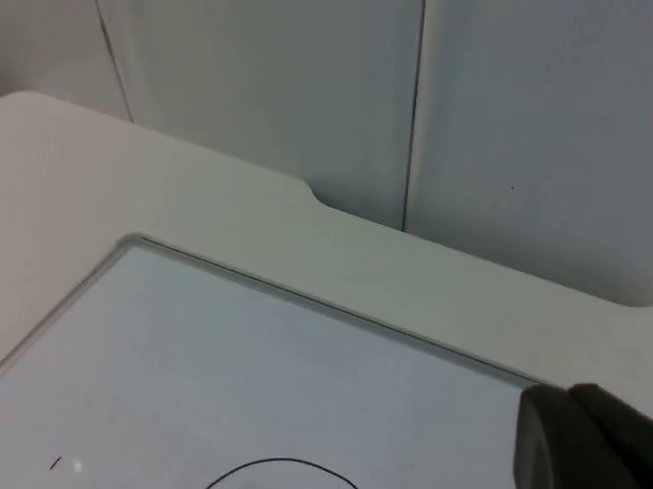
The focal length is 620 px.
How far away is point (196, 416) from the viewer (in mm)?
527

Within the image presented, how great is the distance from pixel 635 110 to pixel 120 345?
489 mm

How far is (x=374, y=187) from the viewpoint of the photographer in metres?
0.705

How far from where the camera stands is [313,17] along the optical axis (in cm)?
59.1

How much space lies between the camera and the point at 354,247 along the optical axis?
668 mm

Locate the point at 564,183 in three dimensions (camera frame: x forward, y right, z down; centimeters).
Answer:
(58.3, 22.3, -7.3)

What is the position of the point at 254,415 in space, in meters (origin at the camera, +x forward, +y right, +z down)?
(0.526, -0.060, 0.129)

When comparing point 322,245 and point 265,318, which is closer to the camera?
point 265,318

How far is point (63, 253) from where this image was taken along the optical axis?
0.673 meters

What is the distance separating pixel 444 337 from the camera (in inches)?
22.85

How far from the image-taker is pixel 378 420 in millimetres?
519

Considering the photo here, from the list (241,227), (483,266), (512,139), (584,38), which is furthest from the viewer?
(241,227)

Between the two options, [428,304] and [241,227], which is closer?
[428,304]

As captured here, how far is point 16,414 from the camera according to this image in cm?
53.6

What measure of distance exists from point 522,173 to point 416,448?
27.9 cm

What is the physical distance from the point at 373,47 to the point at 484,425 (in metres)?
0.352

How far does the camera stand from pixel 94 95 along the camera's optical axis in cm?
84.1

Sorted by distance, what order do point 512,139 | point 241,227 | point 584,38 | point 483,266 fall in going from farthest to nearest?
point 241,227, point 483,266, point 512,139, point 584,38

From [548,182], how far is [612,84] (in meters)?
0.115

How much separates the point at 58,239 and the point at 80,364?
18.1 centimetres

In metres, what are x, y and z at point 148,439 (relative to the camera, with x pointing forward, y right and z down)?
(0.514, -0.145, 0.146)

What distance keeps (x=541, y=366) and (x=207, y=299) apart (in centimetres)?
32.1
